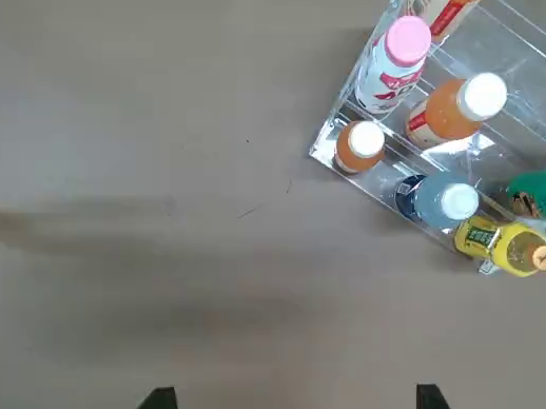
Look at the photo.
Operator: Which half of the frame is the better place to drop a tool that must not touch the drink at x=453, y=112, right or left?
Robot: left
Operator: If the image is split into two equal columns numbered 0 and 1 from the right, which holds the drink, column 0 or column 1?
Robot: column 0
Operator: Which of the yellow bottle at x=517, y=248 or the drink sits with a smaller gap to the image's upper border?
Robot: the drink
